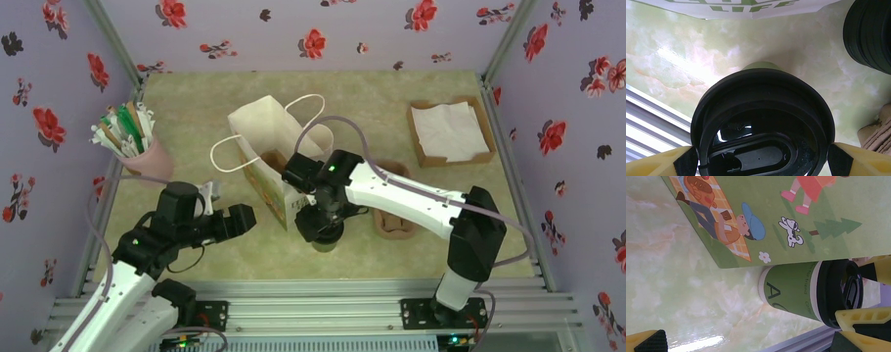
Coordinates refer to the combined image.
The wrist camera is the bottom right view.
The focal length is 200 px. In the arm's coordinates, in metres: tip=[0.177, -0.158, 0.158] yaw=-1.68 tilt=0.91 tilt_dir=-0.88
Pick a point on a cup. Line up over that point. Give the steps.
Cup: pixel (798, 290)
Where the gripper would land: (652, 302)
Error right in the picture ≈ 0.137 m
Error up in the picture ≈ 0.013 m
Picture right, in the arm's axes = (cos(yaw), sin(yaw)) = (cos(-1.68), sin(-1.68)) = (-0.109, -0.994)
Picture up, in the arm's axes = (-sin(yaw), cos(yaw)) = (0.994, -0.109)
Move = error right · picture right + error up · picture up = 0.137 · (-0.109, -0.994) + 0.013 · (0.994, -0.109) = (-0.002, -0.138) m
New position = tip + move = (0.177, -0.158) + (-0.002, -0.138) = (0.175, -0.296) m
Length of the move = √((-0.002)² + (-0.138)²) = 0.138 m
Lined up already (within 0.02 m)? 0.138 ≥ 0.02, so no
